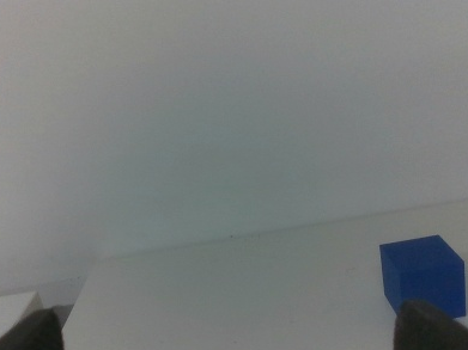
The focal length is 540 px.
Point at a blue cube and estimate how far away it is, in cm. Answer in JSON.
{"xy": [423, 275], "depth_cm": 42.7}
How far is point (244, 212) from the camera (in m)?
0.66
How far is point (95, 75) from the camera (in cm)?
60.2
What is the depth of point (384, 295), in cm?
48.3
